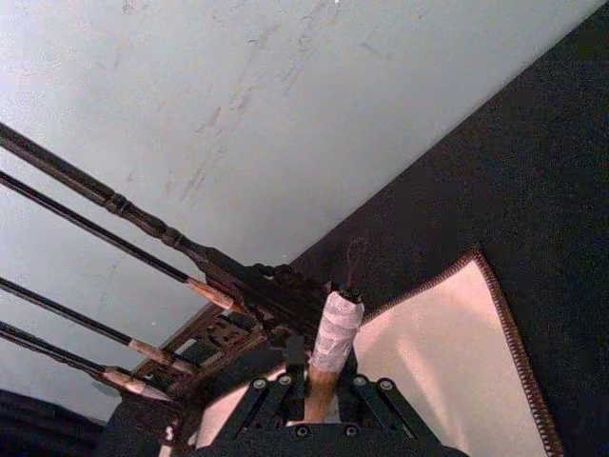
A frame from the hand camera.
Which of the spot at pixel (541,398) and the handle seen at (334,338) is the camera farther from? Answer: The spot at pixel (541,398) is deeper.
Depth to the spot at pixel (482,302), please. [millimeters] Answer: It's 221 millimeters away.
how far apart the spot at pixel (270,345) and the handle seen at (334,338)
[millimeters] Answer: The distance is about 139 millimeters.
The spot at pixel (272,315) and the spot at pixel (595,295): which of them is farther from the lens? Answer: The spot at pixel (272,315), by depth.
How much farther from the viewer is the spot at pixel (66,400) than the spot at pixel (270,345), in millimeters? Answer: I'd say 637 millimeters.
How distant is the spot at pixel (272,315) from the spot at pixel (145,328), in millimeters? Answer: Best guess: 461 millimeters.
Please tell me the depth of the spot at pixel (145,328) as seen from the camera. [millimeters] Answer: It's roughly 647 millimeters from the lens.
